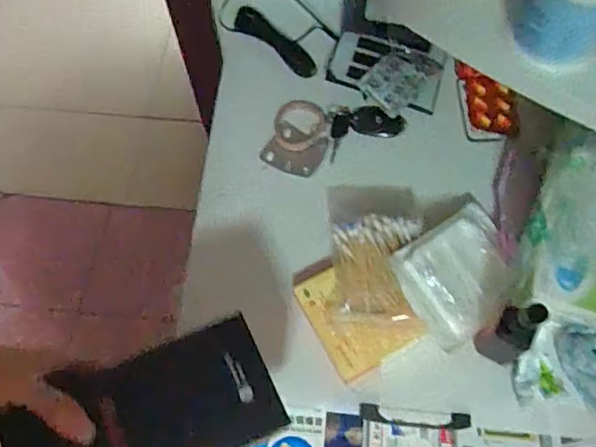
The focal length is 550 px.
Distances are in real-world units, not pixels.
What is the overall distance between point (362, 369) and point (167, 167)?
1288 mm

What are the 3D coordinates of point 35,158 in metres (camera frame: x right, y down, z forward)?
(-0.774, -0.192, 1.625)

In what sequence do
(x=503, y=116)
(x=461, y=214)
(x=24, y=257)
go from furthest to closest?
1. (x=24, y=257)
2. (x=503, y=116)
3. (x=461, y=214)

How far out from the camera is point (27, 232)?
4.713 feet

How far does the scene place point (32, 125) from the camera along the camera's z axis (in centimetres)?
159.2

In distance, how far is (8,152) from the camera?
1608mm

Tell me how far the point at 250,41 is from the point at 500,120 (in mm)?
311

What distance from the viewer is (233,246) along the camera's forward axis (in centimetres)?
62.2

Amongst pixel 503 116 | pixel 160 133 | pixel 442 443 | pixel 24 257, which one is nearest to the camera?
pixel 503 116

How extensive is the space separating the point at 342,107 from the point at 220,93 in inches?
5.91

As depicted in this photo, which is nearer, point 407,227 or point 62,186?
point 407,227

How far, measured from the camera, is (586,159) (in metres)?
0.459

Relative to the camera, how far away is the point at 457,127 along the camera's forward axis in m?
0.614

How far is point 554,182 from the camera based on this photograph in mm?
479

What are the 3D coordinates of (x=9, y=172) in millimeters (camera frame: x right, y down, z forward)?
(-853, -150, 1625)

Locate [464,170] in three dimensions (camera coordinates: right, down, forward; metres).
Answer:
(0.181, -0.058, 0.597)

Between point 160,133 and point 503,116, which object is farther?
point 160,133

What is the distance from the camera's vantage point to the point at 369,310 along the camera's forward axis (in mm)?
497

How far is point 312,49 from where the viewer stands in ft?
2.215

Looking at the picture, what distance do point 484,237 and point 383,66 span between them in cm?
23.0

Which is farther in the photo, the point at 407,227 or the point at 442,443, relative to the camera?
the point at 442,443

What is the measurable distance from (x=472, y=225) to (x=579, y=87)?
30.8cm

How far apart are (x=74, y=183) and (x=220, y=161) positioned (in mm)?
1183
